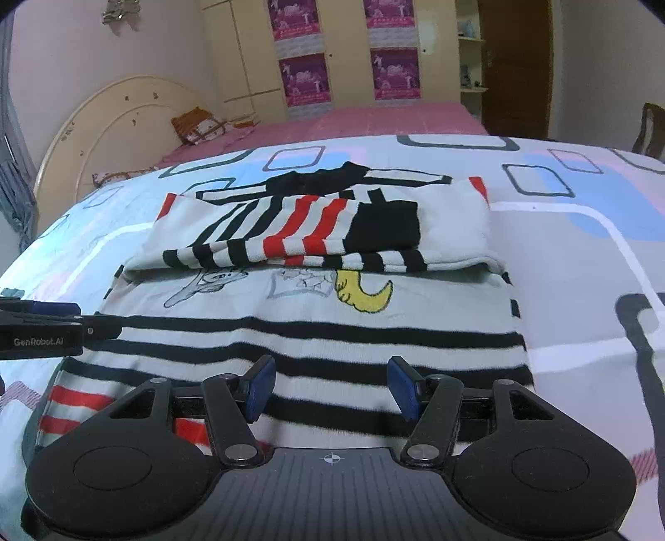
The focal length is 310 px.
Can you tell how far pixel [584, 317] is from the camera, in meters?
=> 0.195 m
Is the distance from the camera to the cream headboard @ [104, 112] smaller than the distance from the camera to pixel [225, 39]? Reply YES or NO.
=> YES
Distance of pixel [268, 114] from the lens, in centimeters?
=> 233.7 cm
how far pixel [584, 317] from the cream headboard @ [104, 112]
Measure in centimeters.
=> 184.6 cm
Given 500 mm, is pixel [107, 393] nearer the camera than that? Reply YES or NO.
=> YES
